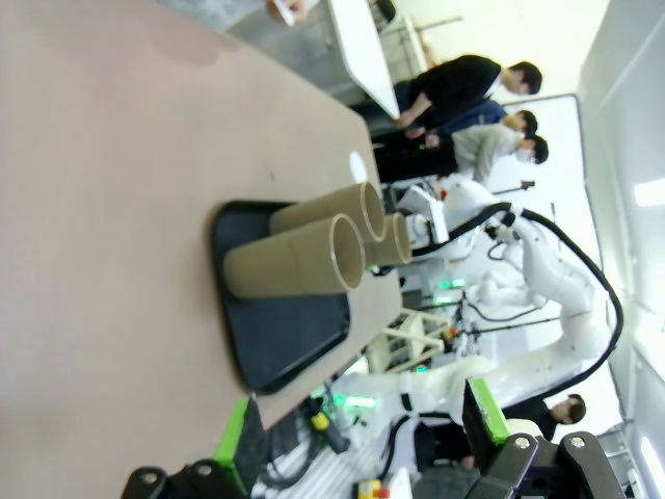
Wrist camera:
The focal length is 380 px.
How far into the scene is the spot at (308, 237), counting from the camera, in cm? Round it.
Estimated at 40 cm.
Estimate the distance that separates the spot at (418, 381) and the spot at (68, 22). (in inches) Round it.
It's about 41 in.
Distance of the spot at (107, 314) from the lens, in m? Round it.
Somewhere near 0.30 m.
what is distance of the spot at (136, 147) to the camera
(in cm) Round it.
Close to 36 cm.
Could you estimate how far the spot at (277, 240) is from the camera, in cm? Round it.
The spot at (277, 240) sits about 42 cm away.
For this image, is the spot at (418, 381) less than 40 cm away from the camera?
No.
